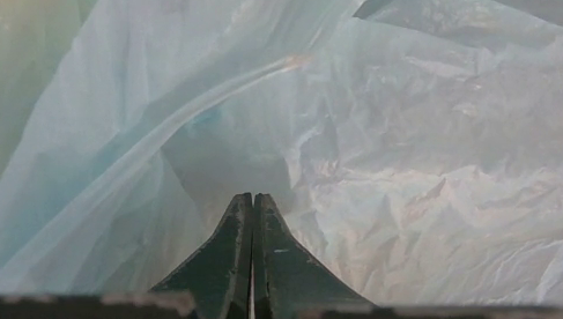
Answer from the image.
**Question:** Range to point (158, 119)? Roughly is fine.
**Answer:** About 7 cm

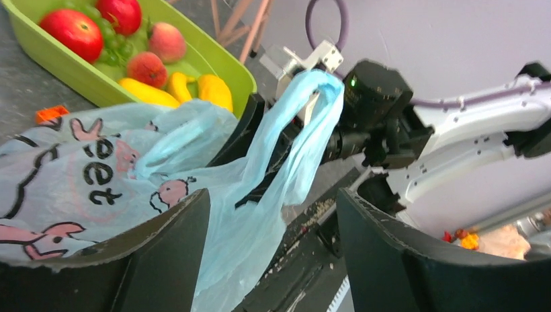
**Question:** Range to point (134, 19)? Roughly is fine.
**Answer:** About 53 cm

